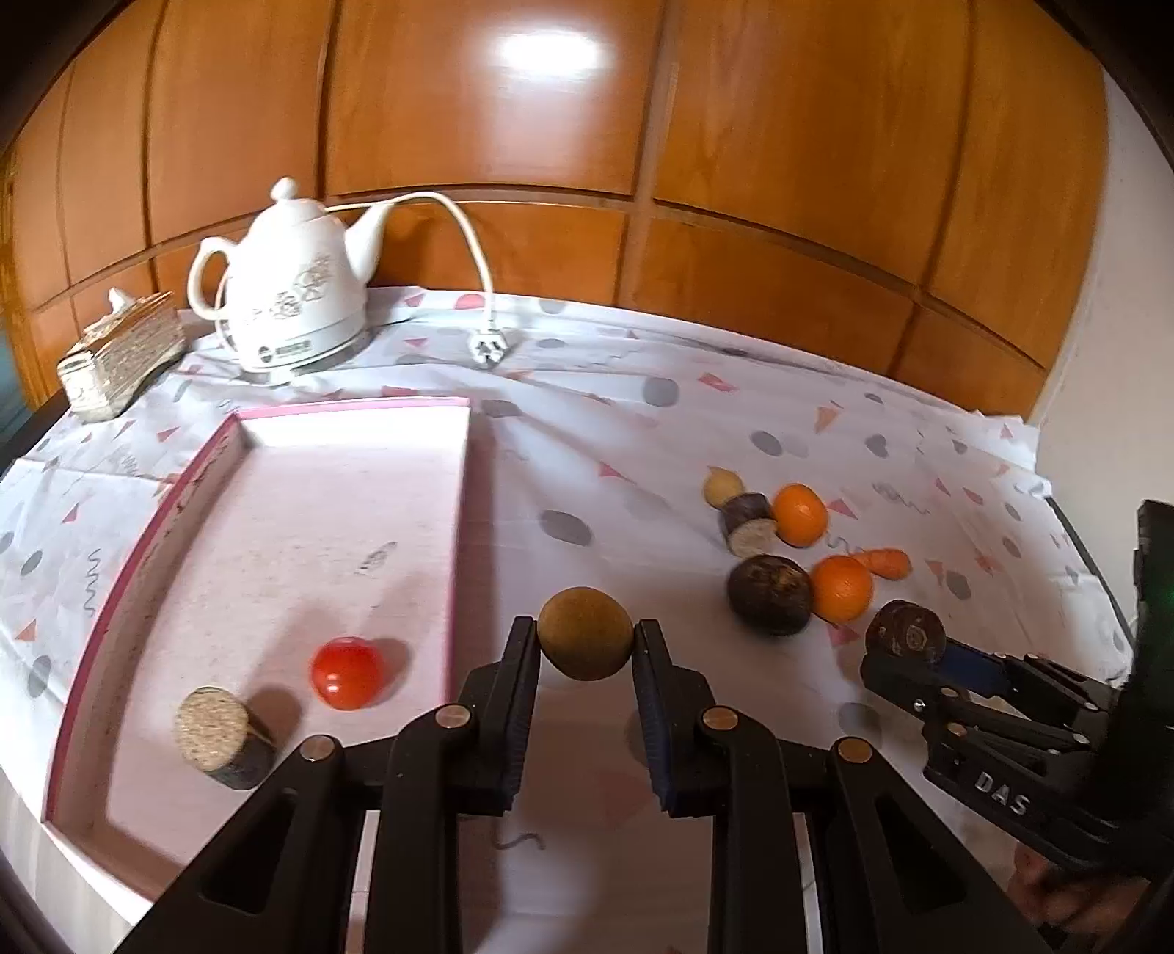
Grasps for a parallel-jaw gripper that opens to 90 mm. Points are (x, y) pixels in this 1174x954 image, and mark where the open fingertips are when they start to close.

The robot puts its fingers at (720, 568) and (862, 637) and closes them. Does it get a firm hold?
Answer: Yes

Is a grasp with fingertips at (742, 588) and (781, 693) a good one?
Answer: No

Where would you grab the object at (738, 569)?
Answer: [[800, 546], [825, 666]]

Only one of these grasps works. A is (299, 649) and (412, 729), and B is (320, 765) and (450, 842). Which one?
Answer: A

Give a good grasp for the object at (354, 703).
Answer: [[306, 652], [407, 719]]

